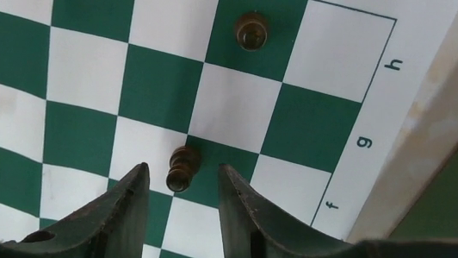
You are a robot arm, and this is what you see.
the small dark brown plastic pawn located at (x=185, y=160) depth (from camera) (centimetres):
16
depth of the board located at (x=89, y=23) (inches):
6
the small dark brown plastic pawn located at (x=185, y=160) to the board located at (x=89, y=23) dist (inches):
3
